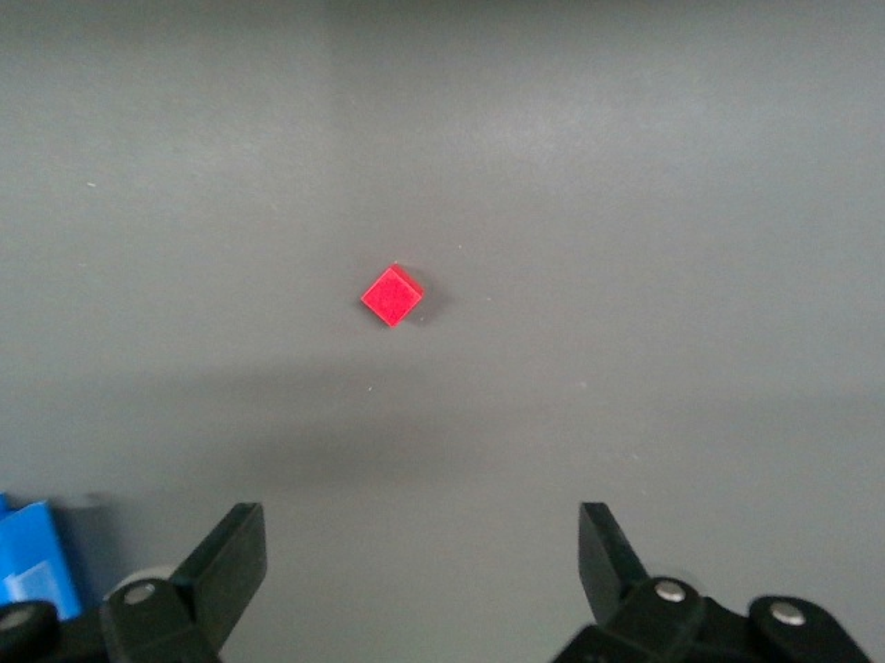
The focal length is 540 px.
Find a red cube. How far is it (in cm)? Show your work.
Pixel: (393, 294)
Edges: (375, 316), (411, 276)
Size in pixels = sqrt((411 - 375)^2 + (316 - 276)^2) = 54 px
Actual size: about 4.4 cm
Depth = focal length * actual size / size in pixels = 540 * 4.4 / 54 = 44.0 cm
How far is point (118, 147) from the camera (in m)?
0.44
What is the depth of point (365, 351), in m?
0.47
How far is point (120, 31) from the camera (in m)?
0.42
